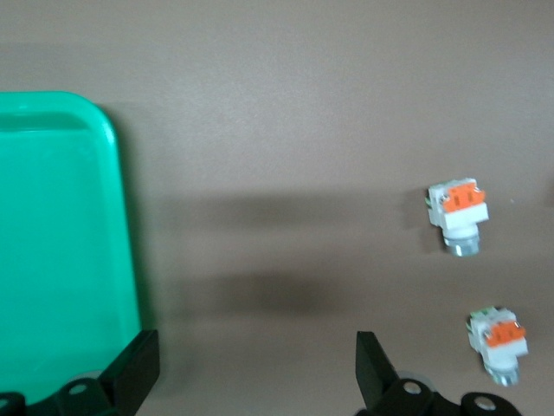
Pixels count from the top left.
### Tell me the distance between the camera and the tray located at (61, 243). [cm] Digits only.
28

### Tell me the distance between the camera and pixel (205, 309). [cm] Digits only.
30

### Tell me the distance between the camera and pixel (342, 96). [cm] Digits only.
28

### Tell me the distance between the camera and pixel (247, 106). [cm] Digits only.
28

